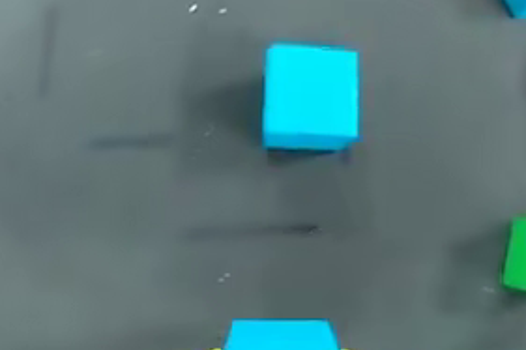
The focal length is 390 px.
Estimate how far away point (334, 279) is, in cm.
15.1
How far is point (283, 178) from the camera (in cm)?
15.2
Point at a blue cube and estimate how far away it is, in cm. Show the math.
Pixel: (309, 105)
Edges: (264, 95), (357, 99)
Apparent size = √((357 - 264)² + (99 - 95)²) = 93 px
Real size ≈ 3.0 cm
Distance = focal length · real size / apparent size = 390 · 3.0 / 93 = 12.6 cm
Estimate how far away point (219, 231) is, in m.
0.151
